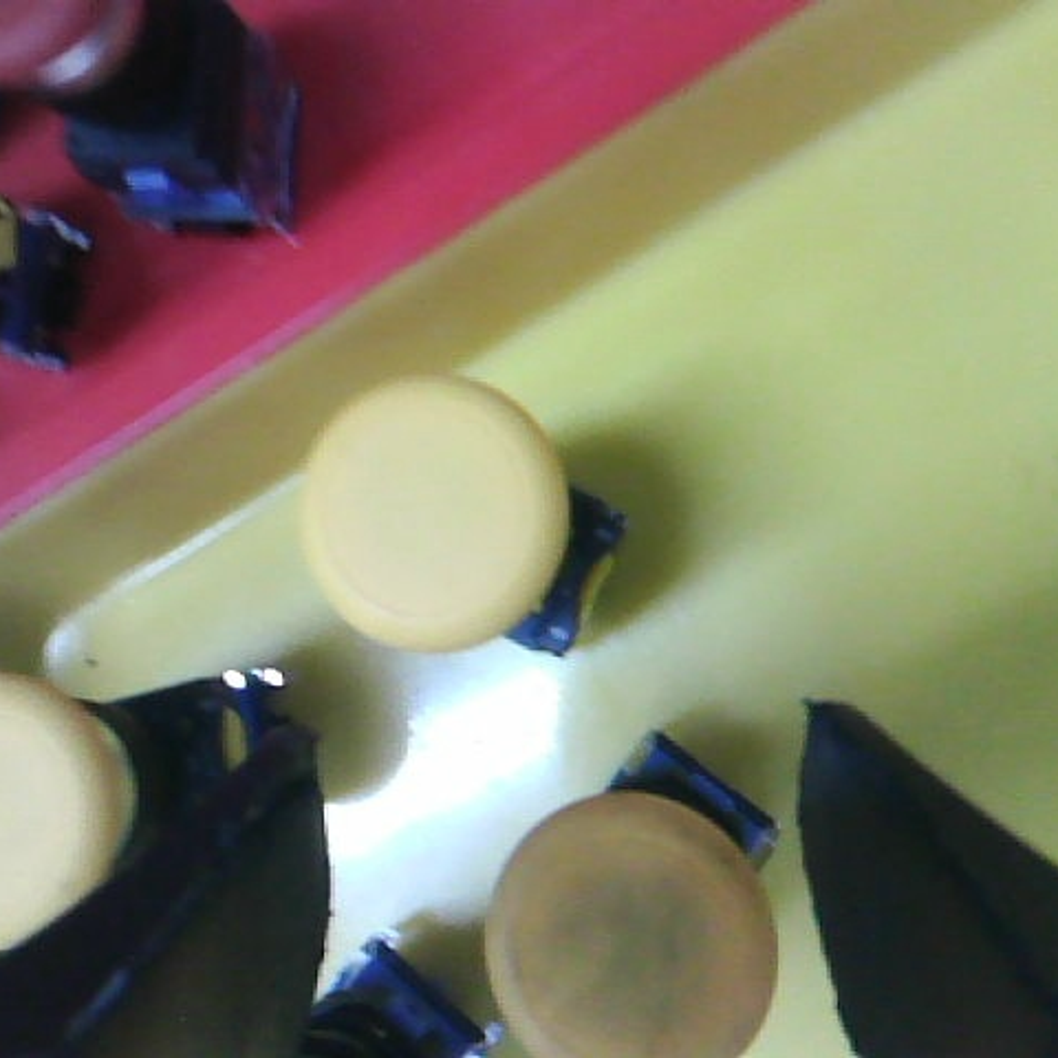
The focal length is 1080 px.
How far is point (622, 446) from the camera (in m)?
0.223
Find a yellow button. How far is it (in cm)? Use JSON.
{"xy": [433, 483], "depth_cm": 14.8}
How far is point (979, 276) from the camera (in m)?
0.215
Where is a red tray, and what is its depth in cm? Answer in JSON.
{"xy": [441, 104], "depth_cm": 23.2}
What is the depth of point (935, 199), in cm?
21.8
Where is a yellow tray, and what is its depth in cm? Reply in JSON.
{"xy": [893, 325], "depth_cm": 21.7}
